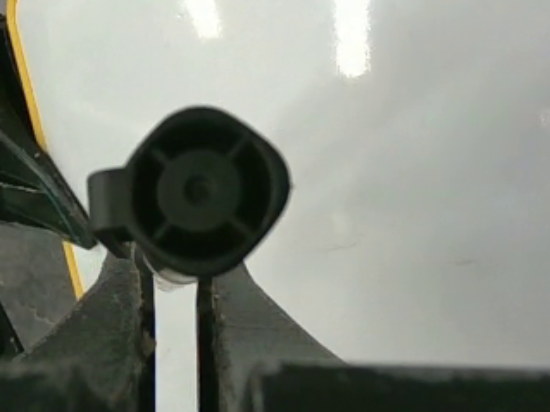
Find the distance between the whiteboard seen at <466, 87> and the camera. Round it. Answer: 8 in
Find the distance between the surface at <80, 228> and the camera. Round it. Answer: 13 in
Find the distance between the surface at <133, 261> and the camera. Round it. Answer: 5 in
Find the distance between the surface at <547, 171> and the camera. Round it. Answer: 8 in
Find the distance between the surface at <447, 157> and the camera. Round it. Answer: 8 in
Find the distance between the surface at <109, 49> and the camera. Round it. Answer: 11 in
